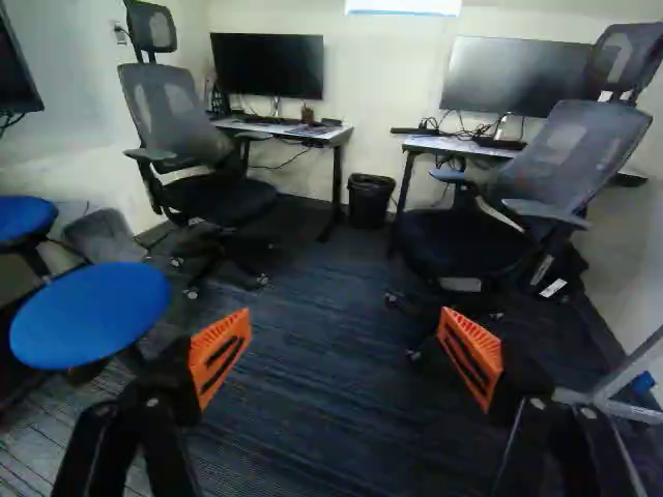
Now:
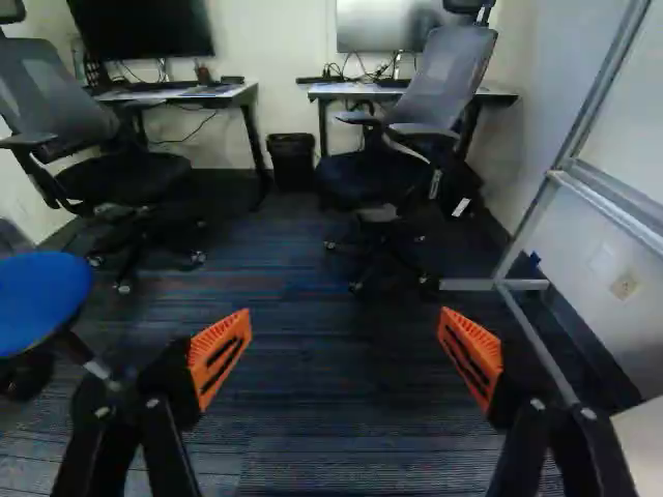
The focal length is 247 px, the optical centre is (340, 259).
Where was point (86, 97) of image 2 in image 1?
[207, 122]
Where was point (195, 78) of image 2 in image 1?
[299, 117]
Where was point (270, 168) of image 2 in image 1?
[346, 203]
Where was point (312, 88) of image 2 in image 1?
[406, 139]
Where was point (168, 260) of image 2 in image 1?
[235, 275]
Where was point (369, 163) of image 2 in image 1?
[458, 227]
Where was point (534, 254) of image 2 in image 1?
[647, 375]
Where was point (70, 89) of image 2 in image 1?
[197, 113]
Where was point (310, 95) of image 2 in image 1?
[403, 147]
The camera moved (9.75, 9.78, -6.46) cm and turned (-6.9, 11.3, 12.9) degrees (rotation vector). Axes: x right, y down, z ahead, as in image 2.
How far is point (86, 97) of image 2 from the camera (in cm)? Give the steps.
In image 1: (207, 122)
Lens distortion: too large to triangulate
Depth ≈ 115.5 cm
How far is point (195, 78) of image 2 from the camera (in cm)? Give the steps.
In image 1: (299, 117)
Lens distortion: small
Without the rotation = (299, 117) rotated by (6.9, -11.3, -12.9) degrees = (201, 83)
Shift in x = 201 - 195 = 6 px, too small to triangulate
Depth ≈ 188.0 cm
